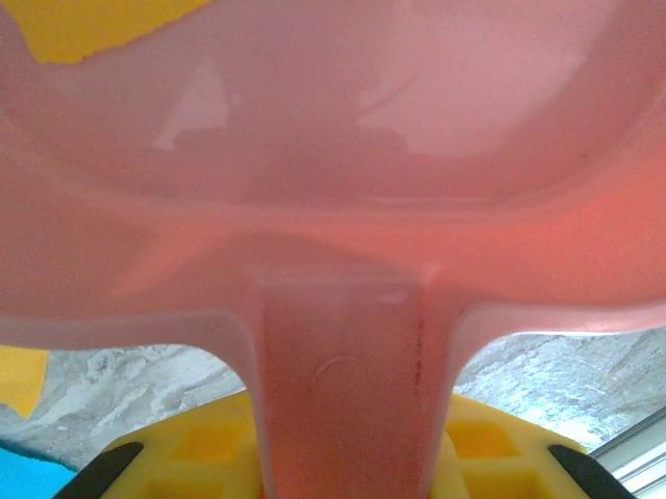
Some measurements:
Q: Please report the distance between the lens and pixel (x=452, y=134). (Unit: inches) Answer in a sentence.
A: The camera sees pixel (x=452, y=134) at a depth of 3.0 in.
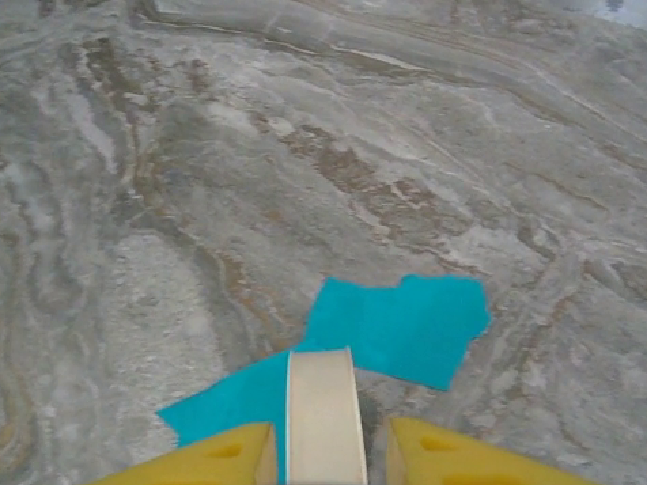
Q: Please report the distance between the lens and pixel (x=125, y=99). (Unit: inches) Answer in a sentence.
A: The camera sees pixel (x=125, y=99) at a depth of 13.1 in.
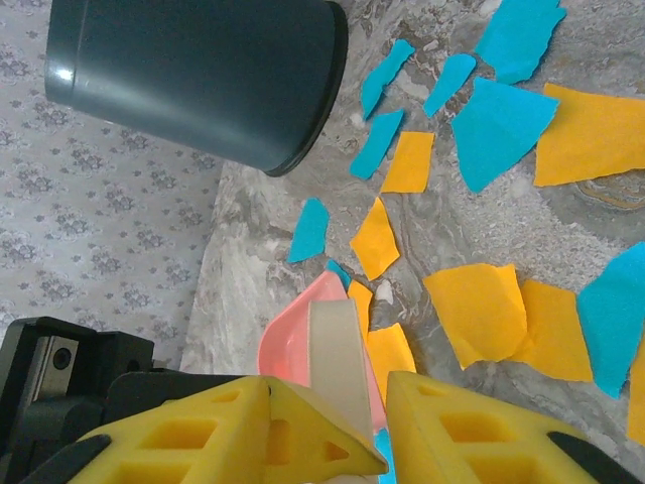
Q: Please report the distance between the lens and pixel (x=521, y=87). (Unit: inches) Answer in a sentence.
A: The camera sees pixel (x=521, y=87) at a depth of 9.5 in.
